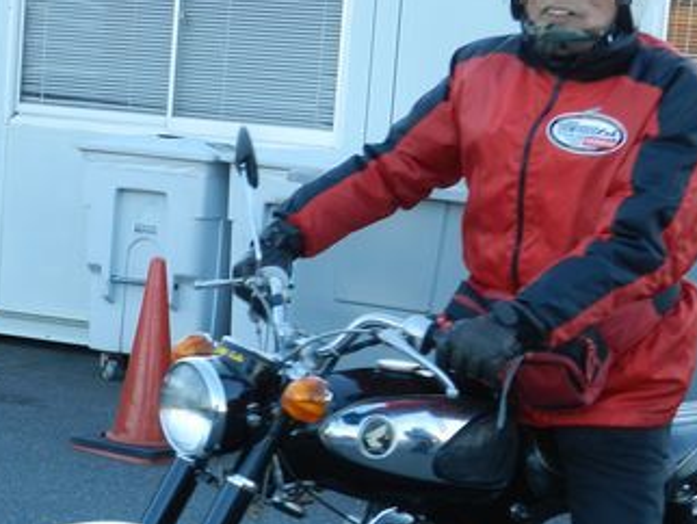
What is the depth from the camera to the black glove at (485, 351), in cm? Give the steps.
Opposite edges: (434, 347), (523, 347)
Physical size across the line of sight ≈ 13.6 cm
Size in pixels = 523 − 434 = 89 px
Focal length ≈ 2000 px
Depth = focal length × physical size / size in pixels = 2000 × 13.6 / 89 = 305.6 cm
